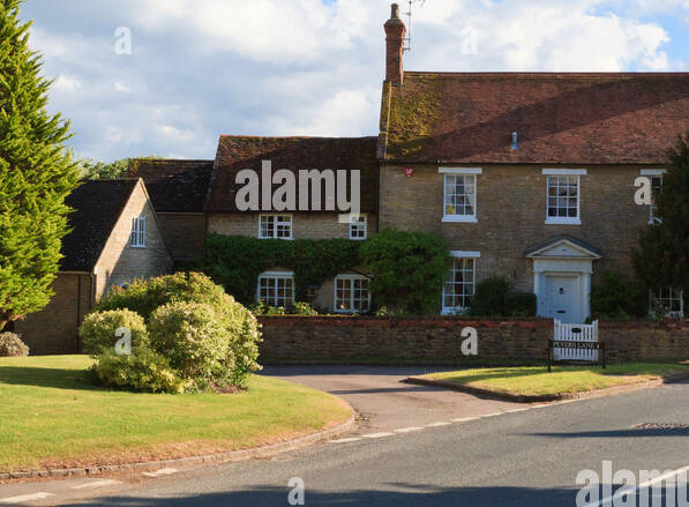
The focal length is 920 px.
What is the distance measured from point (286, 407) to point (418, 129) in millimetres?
23778

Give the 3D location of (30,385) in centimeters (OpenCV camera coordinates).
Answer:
(-619, 259, 1777)

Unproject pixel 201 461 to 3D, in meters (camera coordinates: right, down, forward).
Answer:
(-1.99, 2.88, 12.66)

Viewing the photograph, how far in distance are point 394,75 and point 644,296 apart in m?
14.1

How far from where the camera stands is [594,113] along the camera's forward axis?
130ft

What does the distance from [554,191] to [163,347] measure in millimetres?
23444

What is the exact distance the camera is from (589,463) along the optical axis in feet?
41.1

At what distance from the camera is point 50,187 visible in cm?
3198

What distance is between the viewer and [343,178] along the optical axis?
39.2 meters

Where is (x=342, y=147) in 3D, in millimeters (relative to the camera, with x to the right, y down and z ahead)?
(-139, -4728, 40854)

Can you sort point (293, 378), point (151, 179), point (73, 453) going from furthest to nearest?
point (151, 179) → point (293, 378) → point (73, 453)

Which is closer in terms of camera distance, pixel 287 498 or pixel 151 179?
pixel 287 498

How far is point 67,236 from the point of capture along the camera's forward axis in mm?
36926

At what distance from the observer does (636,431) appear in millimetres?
15602

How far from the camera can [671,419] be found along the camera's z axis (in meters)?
17.0

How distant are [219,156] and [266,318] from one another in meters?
12.3

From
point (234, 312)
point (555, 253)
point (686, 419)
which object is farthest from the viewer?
point (555, 253)

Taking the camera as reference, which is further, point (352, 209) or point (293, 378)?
point (352, 209)

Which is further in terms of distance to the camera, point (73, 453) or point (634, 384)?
point (634, 384)

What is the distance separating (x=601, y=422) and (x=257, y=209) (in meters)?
23.5

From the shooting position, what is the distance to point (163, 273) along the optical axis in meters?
39.2

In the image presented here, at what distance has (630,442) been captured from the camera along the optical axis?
47.0 ft

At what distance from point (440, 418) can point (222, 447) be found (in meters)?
5.54
